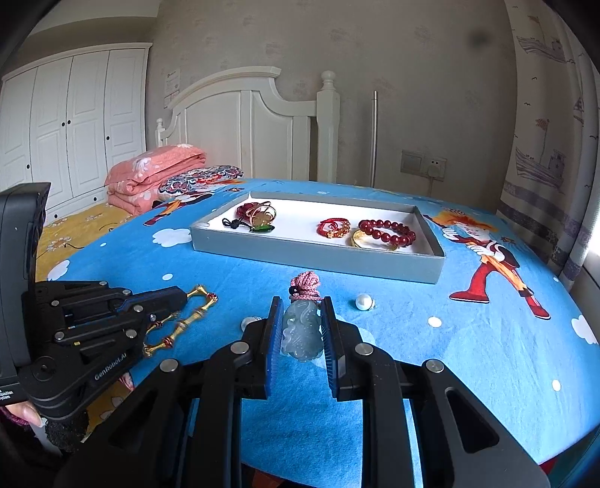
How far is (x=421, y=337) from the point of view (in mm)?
154

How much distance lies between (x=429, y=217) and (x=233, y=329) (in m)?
0.395

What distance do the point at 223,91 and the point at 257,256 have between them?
1198mm

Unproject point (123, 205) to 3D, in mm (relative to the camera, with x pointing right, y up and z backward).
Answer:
(-1018, 243, -1023)

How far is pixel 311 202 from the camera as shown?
1.251 ft

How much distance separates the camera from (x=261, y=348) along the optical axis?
0.247 ft

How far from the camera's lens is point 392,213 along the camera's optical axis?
351mm

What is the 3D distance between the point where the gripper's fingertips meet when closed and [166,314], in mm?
100

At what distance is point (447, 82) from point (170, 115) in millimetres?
1859

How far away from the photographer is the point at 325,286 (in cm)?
21.5

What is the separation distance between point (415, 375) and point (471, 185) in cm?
88.6

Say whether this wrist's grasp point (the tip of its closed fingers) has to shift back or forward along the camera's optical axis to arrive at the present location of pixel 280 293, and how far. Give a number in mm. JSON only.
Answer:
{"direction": "forward", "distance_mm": 78}

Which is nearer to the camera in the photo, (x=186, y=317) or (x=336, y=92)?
(x=186, y=317)

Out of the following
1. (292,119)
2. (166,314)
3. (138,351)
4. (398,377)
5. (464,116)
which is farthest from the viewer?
(292,119)

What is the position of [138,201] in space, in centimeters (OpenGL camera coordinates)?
(-82.1, 23.7, -93.5)

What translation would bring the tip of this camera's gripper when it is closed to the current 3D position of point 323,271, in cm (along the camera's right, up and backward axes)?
(2.2, 1.2, -10.9)

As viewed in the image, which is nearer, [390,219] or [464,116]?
[390,219]

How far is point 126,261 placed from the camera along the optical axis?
251mm

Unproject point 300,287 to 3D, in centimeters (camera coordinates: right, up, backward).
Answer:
(-0.1, -2.2, -12.8)

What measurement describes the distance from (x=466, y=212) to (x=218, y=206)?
0.561 m

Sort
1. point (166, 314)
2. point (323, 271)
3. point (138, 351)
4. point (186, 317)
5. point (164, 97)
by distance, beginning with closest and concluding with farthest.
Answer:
point (138, 351)
point (166, 314)
point (186, 317)
point (323, 271)
point (164, 97)

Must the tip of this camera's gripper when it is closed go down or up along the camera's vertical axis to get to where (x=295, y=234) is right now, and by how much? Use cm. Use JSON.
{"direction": "up", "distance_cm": 5.6}

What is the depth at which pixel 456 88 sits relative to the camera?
54.1 cm

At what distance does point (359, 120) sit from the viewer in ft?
2.609

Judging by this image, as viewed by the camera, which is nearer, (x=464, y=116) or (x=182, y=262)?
(x=182, y=262)

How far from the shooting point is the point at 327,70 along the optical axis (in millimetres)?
738

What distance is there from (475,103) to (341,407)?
3.115 feet
